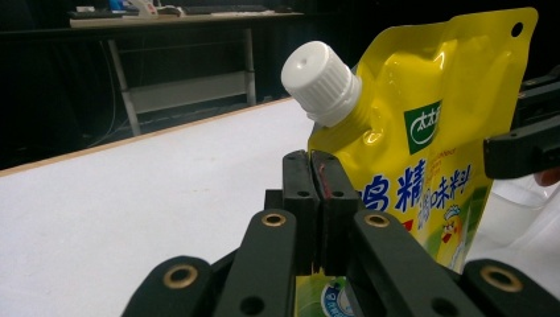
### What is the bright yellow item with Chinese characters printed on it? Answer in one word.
Pouch

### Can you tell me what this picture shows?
A black gripper is in front of a yellow pouch with a white screw cap on a white tabletop, with another table in the dark background.

### what is distance of the spot at pixel (155, 171) to the camera
Report lengths in centimeters. Round it. Don't use digits.
Thirty-eight centimetres.

### How distant is the white cap seen at (321, 82) from the spot at pixel (29, 151)? Report lengths in centimeters. Round it. Don't use digits.
One hundred eighty-eight centimetres.

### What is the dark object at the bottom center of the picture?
It is a black gripper with its two jaws closed together.

### Compared with the spot at pixel (29, 151), is the spot at pixel (466, 225) farther from the camera? Write 1 for yes and 0 for no.
0

### What's the depth to the white cap seen at (321, 82)? Report lengths in centimeters. Round it. Don't use digits.
Ten centimetres.

